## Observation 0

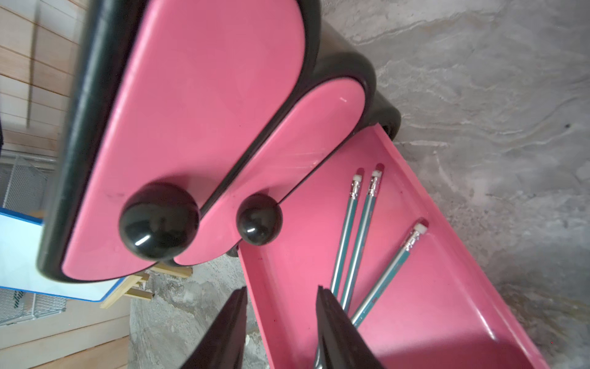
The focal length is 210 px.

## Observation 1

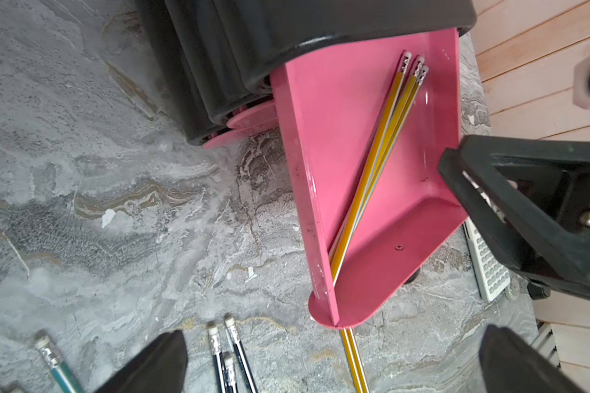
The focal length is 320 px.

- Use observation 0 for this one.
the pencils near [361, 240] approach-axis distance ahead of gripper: 7.1 centimetres.
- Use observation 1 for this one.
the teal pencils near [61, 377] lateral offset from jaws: Left by 17.1 centimetres.
